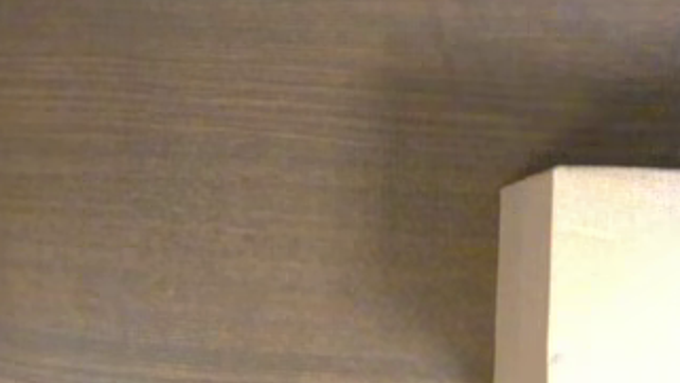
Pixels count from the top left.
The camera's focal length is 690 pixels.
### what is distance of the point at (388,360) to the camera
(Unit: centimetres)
~41.3cm

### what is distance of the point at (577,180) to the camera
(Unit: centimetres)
~32.3cm

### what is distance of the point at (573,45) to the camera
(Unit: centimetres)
~43.6cm

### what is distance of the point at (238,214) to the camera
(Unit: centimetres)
~42.2cm

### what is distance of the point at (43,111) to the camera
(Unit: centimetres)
~42.8cm

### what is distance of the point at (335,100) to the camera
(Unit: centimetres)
~43.0cm

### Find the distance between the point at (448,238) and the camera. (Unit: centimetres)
~42.2cm

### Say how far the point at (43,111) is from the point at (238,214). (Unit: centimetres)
~14.7cm

